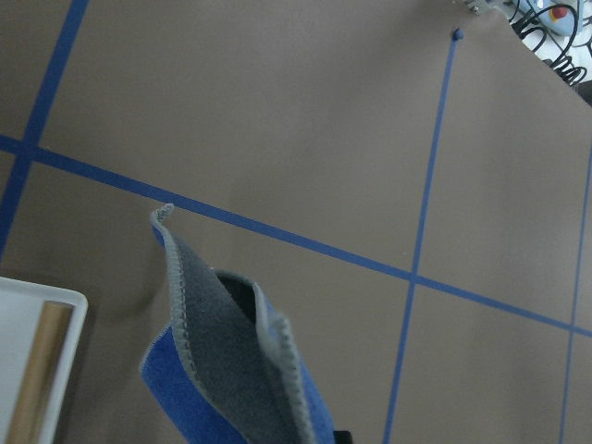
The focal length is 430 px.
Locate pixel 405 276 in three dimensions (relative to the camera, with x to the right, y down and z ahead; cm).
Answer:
(12.7, 6.0, 49.9)

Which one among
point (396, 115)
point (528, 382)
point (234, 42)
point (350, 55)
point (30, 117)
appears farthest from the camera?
point (528, 382)

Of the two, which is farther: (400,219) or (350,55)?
(400,219)

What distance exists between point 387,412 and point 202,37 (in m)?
0.425

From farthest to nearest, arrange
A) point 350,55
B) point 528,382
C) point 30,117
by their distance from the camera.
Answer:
1. point 528,382
2. point 350,55
3. point 30,117

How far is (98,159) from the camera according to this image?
12.71 inches

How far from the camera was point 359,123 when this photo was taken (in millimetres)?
466

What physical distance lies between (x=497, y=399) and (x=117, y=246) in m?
0.537

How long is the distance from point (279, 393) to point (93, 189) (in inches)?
9.48

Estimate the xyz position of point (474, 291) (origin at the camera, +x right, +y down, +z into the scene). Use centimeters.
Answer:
(23.7, 8.9, 57.1)

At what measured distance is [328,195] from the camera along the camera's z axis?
17.37 inches

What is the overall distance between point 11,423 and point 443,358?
1.470 ft

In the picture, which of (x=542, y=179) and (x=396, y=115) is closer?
(x=396, y=115)

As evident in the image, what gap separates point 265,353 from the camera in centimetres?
15.6

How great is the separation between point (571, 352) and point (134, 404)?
2.278ft

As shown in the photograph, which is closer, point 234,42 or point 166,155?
point 166,155

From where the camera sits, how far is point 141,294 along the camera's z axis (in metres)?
0.337

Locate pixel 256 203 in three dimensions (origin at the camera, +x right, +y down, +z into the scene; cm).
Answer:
(-3.7, -2.0, 39.5)

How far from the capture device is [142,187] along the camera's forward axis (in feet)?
1.116

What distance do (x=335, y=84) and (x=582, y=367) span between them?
2.141 ft

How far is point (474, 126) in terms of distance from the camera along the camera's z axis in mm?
577

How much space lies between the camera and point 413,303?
505 millimetres

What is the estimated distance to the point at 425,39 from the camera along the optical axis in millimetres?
526
